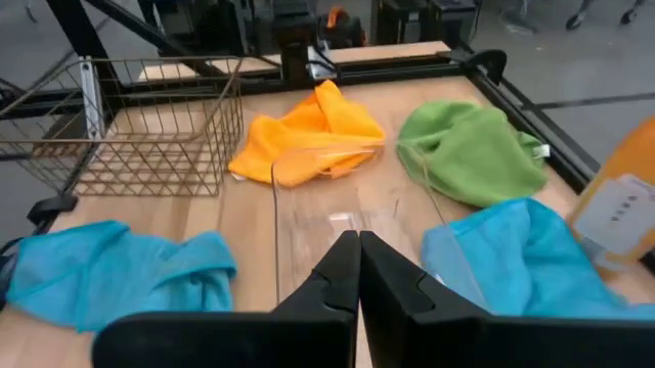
If this photo were cropped to just its right half, would most of the blue towel at 98,272 survive the crop?
No

If the photo were rotated 360 degrees, which side would the green towel at 465,152 end up on, right or left?
Right

